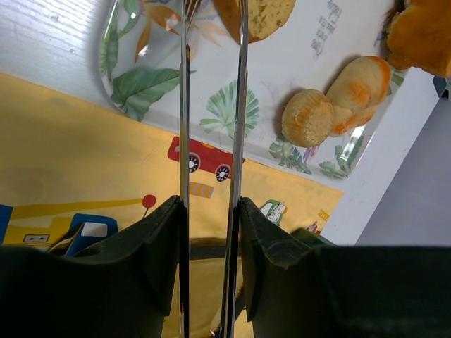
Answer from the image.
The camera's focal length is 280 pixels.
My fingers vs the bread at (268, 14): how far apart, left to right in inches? Maybe 1.7 inches right.
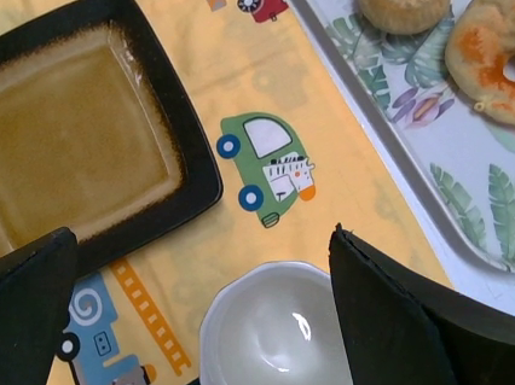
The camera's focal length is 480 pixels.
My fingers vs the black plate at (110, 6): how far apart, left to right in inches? Maybe 3.2 inches left.
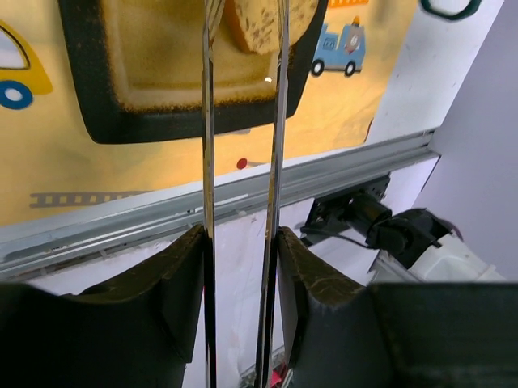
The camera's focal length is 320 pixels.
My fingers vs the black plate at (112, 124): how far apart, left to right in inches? Maybe 3.6 inches left.
